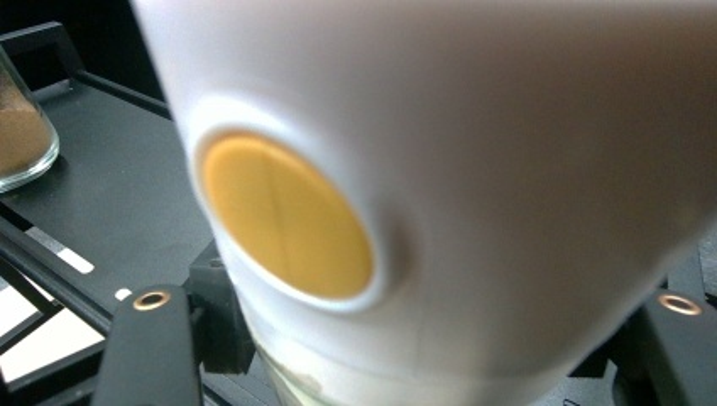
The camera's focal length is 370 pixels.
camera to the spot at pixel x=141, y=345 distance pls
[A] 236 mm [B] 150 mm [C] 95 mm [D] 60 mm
[D]
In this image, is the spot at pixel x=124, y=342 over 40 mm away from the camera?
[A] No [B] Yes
[B]
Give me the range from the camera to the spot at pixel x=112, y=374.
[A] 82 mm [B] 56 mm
[B]
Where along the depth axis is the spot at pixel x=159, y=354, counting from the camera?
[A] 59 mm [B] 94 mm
[A]
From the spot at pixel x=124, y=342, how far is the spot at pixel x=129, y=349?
2 mm
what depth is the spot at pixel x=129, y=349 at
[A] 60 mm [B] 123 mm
[A]
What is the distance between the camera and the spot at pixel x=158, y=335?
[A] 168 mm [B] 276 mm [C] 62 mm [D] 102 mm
[C]
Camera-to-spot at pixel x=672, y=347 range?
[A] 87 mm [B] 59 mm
[B]
